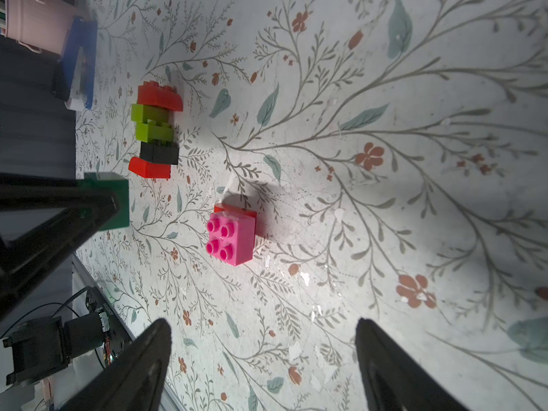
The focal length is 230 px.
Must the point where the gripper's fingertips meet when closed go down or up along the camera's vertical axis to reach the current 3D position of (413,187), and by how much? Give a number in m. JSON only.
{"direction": "up", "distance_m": 0.058}

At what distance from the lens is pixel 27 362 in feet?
1.13

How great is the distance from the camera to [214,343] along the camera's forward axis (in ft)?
0.82

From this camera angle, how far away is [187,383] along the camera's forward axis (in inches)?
11.32

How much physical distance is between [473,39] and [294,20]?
0.371 ft

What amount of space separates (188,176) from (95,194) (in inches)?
4.87

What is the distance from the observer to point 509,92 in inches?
4.19

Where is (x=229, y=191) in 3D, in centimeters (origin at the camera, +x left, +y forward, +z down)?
(4.3, 22.3, -1.3)

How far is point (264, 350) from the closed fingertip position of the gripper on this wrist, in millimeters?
131

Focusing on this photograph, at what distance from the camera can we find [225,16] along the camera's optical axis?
0.21m

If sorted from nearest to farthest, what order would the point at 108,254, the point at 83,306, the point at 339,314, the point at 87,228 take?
the point at 87,228
the point at 339,314
the point at 108,254
the point at 83,306

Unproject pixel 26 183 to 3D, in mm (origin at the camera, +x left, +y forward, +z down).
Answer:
(135, 120, -11)

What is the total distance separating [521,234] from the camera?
0.11 m

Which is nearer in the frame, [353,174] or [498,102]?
[498,102]

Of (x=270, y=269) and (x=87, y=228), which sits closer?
(x=87, y=228)

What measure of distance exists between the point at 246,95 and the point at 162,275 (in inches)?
9.83

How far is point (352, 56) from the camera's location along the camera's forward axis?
0.481ft

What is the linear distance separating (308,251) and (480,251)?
0.10 metres

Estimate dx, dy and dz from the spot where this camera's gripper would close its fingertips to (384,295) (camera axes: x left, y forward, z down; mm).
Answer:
(-70, 47, 2)

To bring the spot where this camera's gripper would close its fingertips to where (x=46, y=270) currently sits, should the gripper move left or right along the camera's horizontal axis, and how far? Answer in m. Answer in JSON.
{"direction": "left", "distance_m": 0.120}

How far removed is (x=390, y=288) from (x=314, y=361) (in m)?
0.08

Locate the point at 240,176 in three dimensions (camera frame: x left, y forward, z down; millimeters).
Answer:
(32, 213, -26)

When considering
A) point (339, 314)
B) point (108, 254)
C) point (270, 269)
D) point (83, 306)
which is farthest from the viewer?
point (83, 306)

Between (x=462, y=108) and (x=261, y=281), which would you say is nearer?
(x=462, y=108)

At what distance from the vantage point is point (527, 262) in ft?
0.35

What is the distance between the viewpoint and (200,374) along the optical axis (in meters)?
0.27

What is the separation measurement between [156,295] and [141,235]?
0.290ft
